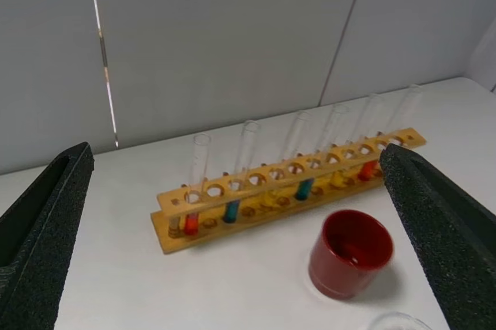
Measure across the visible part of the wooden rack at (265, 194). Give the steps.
Actual span ≈ 42.0 cm
Edges: (154, 226), (425, 142)
Apparent span = √((425 − 154)² + (226 − 142)²) = 284 px
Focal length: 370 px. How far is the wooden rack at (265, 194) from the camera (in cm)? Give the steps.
Depth = focal length × actual span ÷ apparent span = 370 × 42.0 ÷ 284 = 54.7 cm
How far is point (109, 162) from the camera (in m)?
0.619
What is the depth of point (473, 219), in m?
0.087
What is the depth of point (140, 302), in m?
0.456
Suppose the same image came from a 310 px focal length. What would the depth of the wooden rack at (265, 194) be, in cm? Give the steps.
Depth = focal length × actual span ÷ apparent span = 310 × 42.0 ÷ 284 = 45.8 cm
